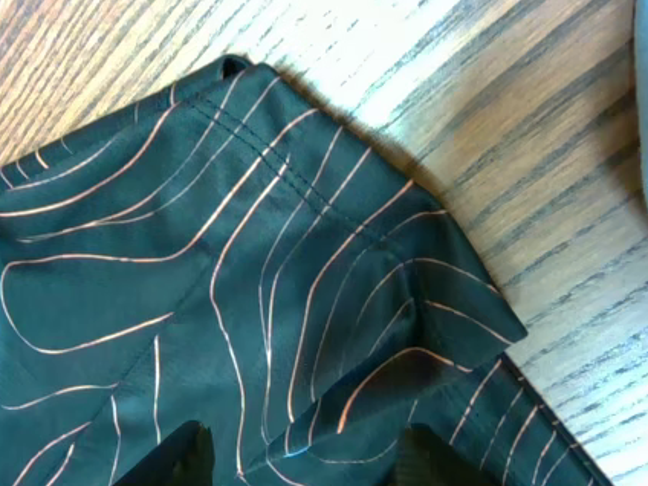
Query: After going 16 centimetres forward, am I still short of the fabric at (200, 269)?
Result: no
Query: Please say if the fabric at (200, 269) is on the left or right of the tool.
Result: left
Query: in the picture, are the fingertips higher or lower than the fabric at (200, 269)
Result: lower
